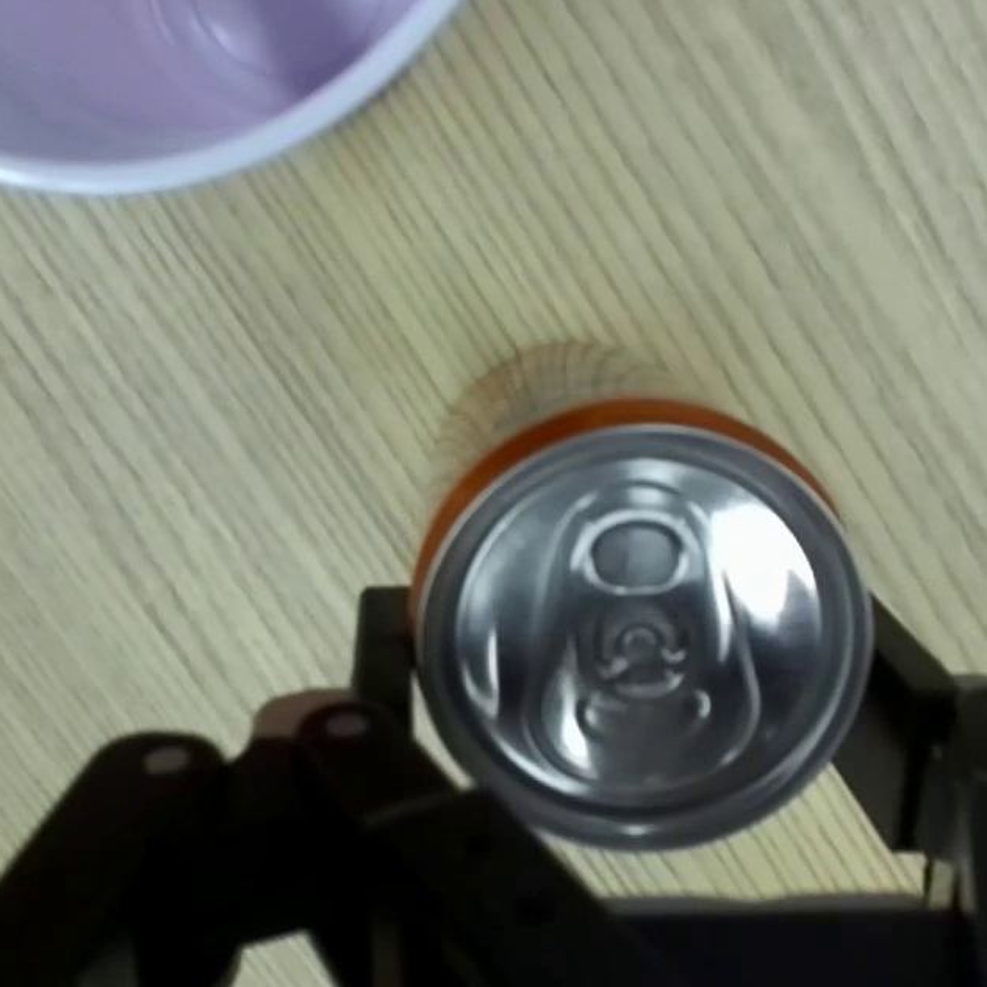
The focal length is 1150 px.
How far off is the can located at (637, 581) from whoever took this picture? 14.0 centimetres
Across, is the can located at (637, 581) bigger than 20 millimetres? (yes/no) Yes
